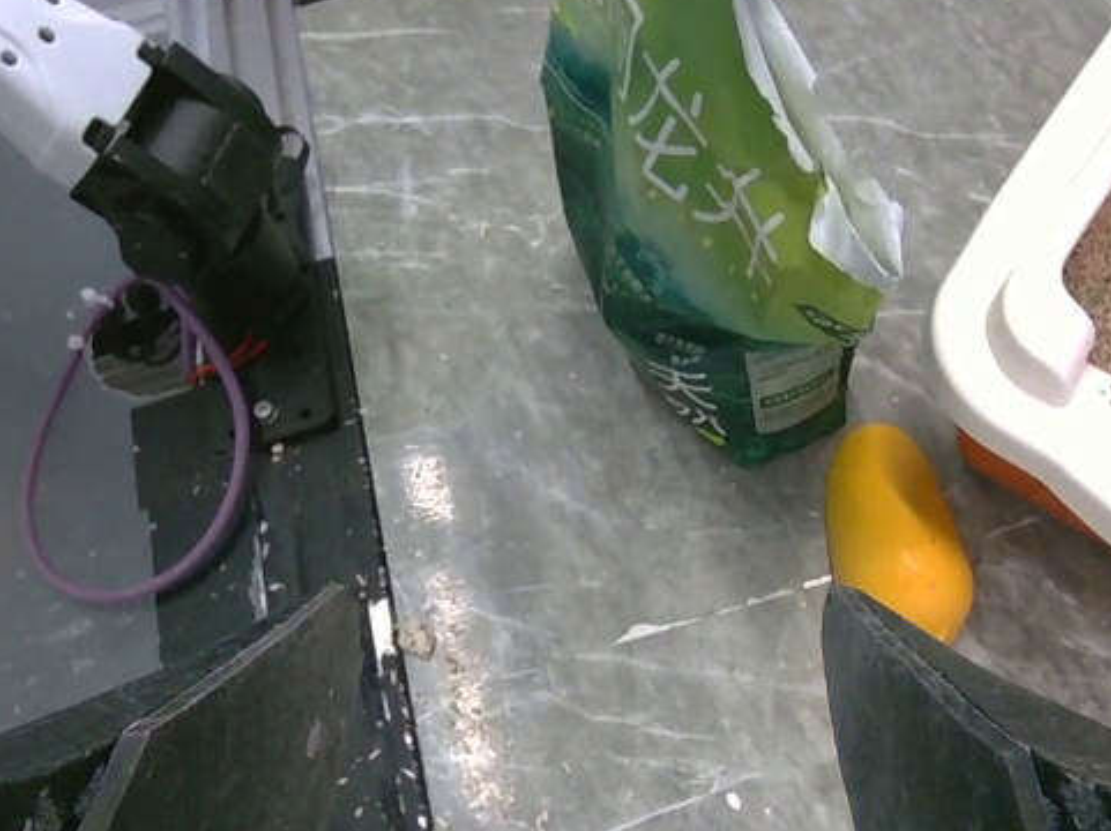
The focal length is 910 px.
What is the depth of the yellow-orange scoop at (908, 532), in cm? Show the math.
Real size ≈ 6.0 cm
Endpoints: (830, 559), (955, 517)
Size in pixels = sqrt((955 - 830)^2 + (559 - 517)^2) = 132 px
Depth = focal length * real size / size in pixels = 910 * 6.0 / 132 = 41.4 cm
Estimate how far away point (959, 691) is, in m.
0.10
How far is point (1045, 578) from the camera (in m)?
0.43
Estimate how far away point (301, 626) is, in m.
0.12
